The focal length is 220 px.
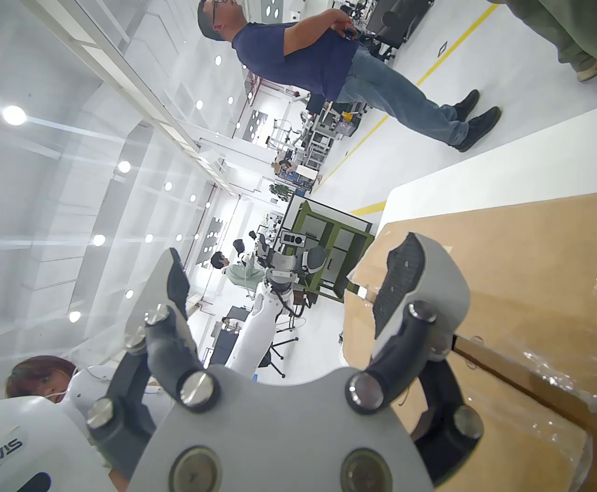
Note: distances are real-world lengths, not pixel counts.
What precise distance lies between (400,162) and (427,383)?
2.45 m

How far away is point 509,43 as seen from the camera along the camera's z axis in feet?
3.87

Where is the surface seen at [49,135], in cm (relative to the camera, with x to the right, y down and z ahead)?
(-286.0, -122.4, 240.9)

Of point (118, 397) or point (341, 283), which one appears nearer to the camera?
point (118, 397)

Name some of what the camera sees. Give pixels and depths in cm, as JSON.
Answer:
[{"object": "box", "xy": [522, 280], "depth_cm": 14.5}]

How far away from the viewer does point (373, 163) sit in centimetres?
284.1

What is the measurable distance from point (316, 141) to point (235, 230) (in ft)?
10.45

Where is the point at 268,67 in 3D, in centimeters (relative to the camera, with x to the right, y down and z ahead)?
(-12.1, -91.4, 115.6)

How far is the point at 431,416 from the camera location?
0.07m

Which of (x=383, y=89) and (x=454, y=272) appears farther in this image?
(x=383, y=89)

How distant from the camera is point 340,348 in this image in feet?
6.48

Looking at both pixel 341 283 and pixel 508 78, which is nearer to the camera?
pixel 508 78

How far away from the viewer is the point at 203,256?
20.041ft

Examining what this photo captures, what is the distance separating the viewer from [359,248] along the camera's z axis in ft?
6.46

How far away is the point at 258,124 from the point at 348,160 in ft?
10.79

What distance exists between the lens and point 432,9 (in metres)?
2.60

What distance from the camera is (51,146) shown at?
2469 millimetres

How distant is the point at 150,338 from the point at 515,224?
246mm
